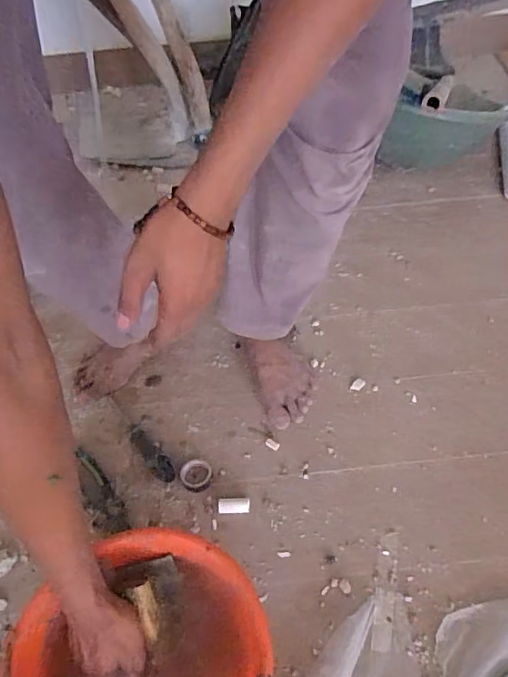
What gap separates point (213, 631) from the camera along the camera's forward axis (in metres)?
0.436

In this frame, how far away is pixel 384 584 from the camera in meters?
0.587

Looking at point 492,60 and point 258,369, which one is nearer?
point 258,369

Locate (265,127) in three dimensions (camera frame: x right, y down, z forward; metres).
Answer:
(0.008, -0.143, 0.362)

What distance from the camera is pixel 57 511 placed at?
357 millimetres

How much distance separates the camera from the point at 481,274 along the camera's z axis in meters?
0.953

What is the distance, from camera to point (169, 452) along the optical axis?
712mm

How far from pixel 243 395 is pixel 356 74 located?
495 millimetres

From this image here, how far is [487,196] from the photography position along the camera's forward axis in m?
1.103

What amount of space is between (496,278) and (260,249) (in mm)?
541

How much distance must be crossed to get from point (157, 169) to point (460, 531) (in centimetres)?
99.0

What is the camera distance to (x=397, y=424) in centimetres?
73.6

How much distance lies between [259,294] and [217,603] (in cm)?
42.6

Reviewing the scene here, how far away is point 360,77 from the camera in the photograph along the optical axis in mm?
393

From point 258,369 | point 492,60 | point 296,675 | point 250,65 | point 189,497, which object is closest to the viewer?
point 250,65

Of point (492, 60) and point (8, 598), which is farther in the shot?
point (492, 60)

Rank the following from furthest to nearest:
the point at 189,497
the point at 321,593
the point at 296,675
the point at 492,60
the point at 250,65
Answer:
the point at 492,60, the point at 189,497, the point at 321,593, the point at 296,675, the point at 250,65

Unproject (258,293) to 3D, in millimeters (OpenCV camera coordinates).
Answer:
(7, -59, 723)

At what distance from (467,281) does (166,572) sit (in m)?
0.759

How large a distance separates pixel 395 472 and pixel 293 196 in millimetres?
413

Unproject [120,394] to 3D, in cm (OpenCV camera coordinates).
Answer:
(-21.6, 9.7, 78.1)

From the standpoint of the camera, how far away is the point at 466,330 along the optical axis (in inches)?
33.62

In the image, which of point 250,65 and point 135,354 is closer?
point 250,65
